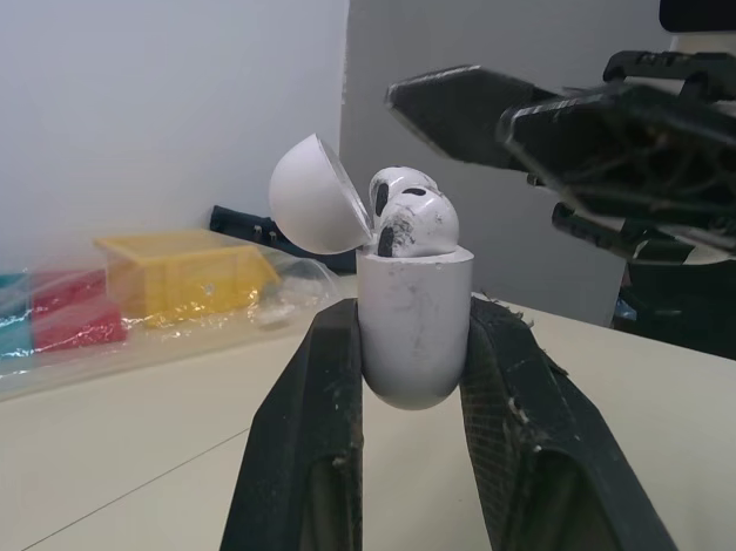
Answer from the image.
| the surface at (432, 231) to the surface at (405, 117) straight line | 43 mm |
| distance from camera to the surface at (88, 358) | 391 mm |
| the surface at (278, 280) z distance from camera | 585 mm |
